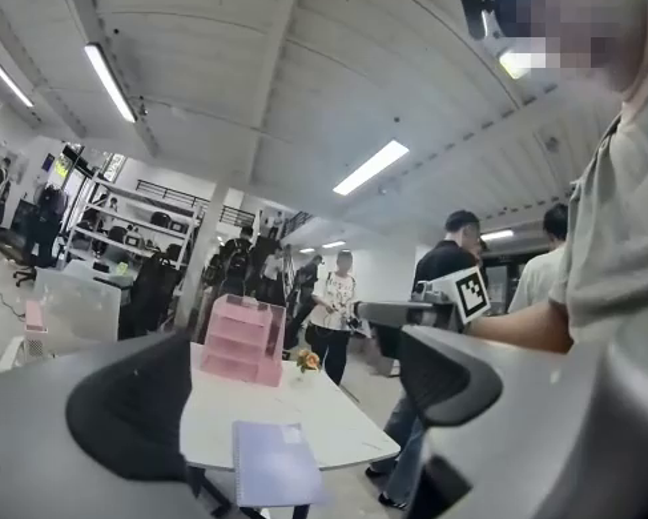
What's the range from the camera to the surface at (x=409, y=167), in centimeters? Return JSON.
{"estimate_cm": 239.4}
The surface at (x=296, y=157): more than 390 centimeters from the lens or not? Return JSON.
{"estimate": false}
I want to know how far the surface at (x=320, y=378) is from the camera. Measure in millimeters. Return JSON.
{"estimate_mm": 908}
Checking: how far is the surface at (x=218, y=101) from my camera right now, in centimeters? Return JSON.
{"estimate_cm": 164.8}
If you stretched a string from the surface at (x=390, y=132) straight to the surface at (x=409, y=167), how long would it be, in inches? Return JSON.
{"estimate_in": 26.1}
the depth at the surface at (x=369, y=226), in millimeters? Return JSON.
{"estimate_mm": 4359}
